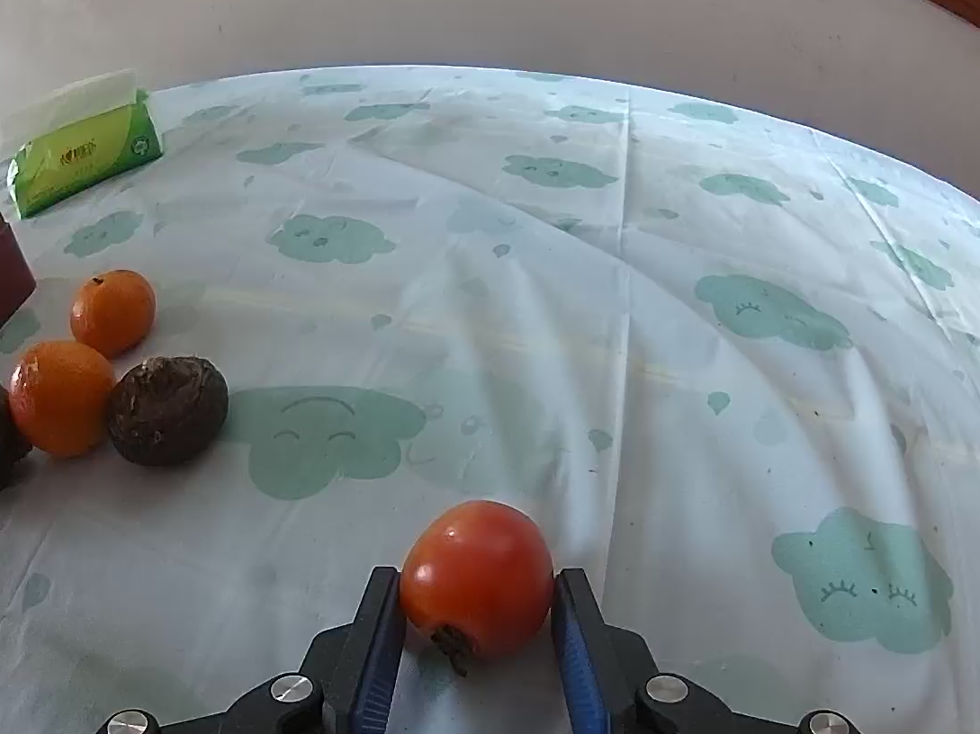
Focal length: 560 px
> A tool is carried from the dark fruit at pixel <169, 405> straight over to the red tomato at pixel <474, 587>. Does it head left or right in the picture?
right
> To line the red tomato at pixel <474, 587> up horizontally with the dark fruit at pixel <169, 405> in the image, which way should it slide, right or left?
left
